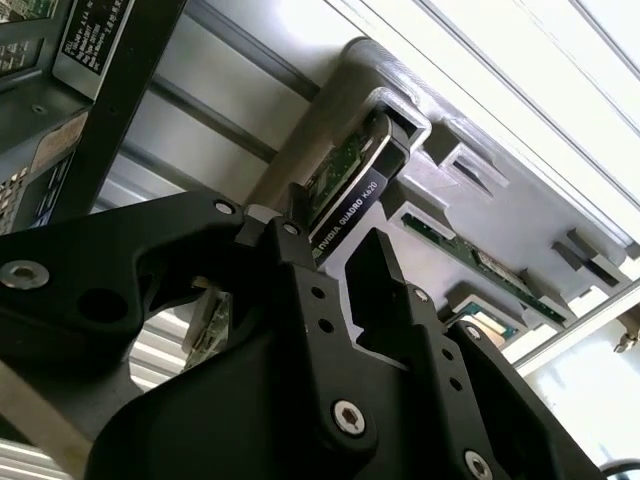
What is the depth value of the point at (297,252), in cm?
approximately 10.7 cm
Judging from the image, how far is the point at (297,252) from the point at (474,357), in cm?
approximately 5.5 cm
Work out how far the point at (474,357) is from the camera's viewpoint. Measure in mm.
approximately 105 mm
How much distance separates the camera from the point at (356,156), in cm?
approximately 14.1 cm
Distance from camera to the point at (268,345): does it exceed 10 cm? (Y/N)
N
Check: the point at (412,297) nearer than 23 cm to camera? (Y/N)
Y
